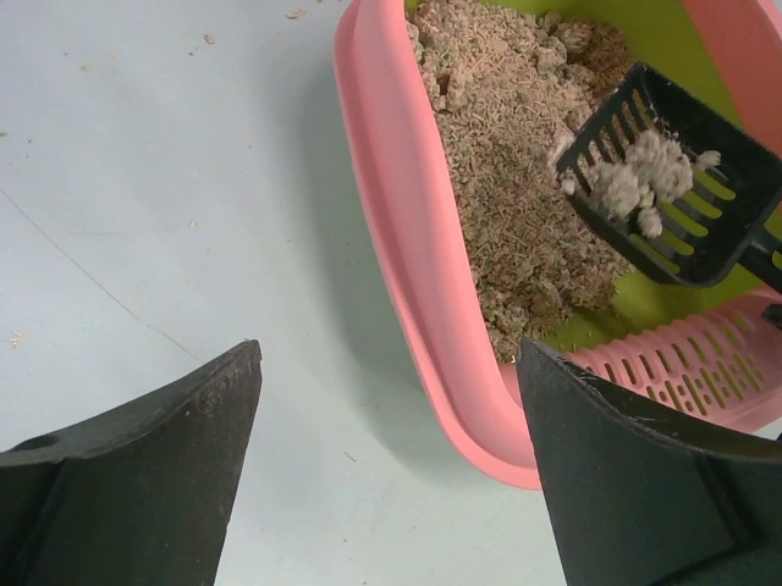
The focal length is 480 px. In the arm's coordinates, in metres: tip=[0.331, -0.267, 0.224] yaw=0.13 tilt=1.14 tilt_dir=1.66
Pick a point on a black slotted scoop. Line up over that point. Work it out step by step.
Black slotted scoop: at (715, 231)
Where the gripper would land: (368, 391)
Offset right in the image ~ 0.199 m
Offset up in the image ~ 0.085 m
Image right, in the arm's axes = (cos(yaw), sin(yaw)) = (cos(0.13), sin(0.13)) = (0.992, 0.130)
Image up, in the arm's axes = (-sin(yaw), cos(yaw)) = (-0.130, 0.992)
Move = offset right * image right + offset up * image up = 0.199 * (0.992, 0.130) + 0.085 * (-0.130, 0.992) = (0.186, 0.110) m
Target = tip + move = (0.331, -0.267) + (0.186, 0.110) = (0.517, -0.157) m
Distance to move = sqrt(0.186**2 + 0.110**2) = 0.216 m
Lined up to begin with (within 0.02 m)? 0.216 >= 0.02, so no
